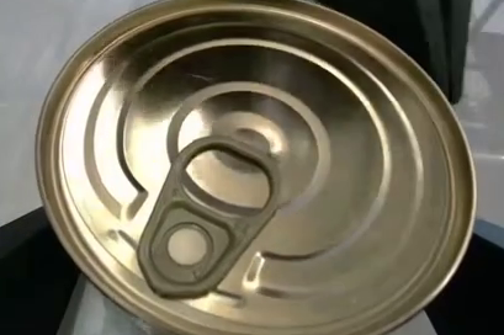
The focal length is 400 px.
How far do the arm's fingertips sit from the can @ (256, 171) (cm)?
2.9 centimetres
